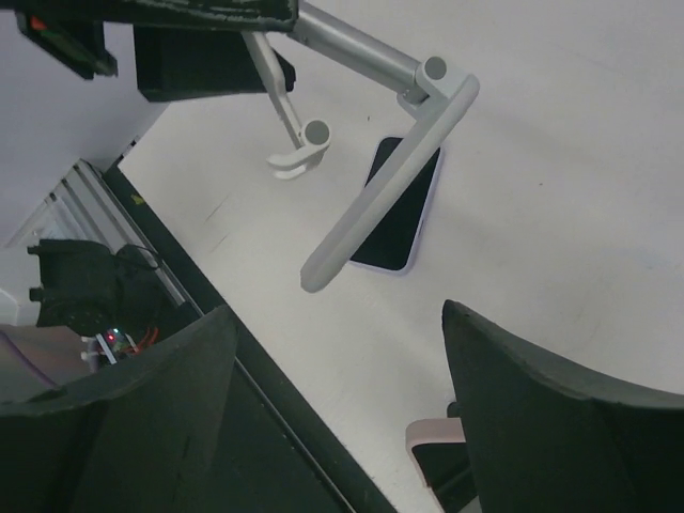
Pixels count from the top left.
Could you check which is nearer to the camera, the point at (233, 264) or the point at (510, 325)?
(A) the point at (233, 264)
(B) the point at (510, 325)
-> B
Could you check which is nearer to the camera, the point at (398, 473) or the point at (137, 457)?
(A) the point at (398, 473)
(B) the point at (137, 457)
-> B
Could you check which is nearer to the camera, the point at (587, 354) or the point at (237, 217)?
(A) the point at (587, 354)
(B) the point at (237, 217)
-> A
